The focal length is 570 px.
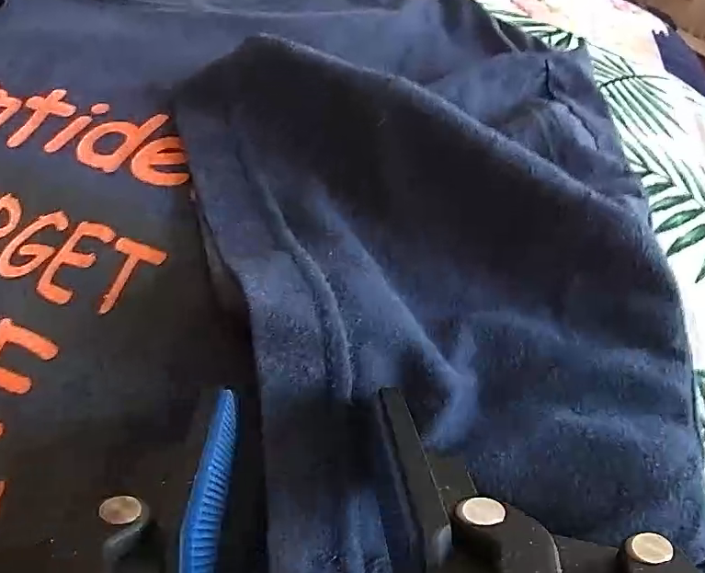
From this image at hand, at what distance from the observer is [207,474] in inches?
3.39

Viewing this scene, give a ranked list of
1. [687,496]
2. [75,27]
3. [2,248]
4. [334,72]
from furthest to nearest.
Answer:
[75,27], [334,72], [2,248], [687,496]

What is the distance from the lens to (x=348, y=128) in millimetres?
169

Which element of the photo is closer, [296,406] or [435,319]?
[296,406]

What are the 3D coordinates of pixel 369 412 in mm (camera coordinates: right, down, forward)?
(4, 26, 119)

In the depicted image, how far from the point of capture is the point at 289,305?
0.137 m

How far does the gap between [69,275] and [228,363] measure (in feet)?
0.172

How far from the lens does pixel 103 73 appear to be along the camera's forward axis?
0.196m

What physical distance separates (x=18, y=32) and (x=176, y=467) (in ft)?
0.721

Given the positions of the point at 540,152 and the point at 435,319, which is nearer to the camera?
the point at 435,319

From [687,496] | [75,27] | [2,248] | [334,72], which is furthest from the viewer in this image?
[75,27]

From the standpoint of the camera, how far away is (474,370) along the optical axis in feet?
0.455

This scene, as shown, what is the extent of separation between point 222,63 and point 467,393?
136mm

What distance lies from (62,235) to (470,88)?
0.507 ft

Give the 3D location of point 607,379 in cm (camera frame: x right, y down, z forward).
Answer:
(6.5, 2.4, 13.6)

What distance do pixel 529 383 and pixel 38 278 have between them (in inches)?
5.24

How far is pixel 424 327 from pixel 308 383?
35 mm

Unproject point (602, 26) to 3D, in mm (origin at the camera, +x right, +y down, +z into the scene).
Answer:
(508, -506, 979)

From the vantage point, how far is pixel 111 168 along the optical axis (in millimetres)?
169

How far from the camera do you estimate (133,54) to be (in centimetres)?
20.4

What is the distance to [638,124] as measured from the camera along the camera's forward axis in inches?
9.50

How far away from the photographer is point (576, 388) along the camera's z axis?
0.135 m
